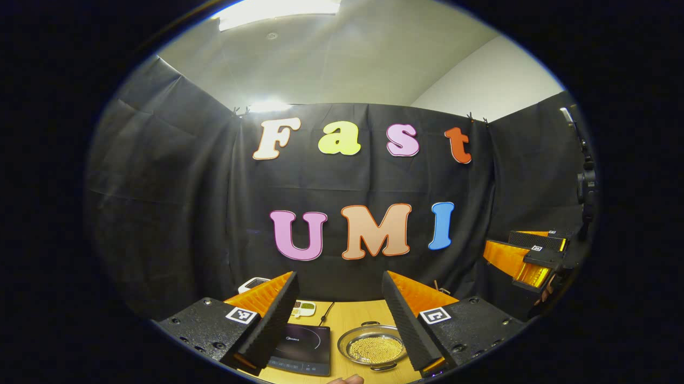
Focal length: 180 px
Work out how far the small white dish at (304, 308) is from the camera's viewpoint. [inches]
roughly 27.8 in

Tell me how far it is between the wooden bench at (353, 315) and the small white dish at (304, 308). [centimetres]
roughly 26.1 cm

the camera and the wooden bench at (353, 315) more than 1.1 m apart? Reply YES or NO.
NO

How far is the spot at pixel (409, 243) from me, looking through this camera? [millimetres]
roughly 820 mm

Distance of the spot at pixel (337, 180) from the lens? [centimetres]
roughly 89.1 cm

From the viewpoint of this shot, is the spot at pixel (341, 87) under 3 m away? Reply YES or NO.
YES

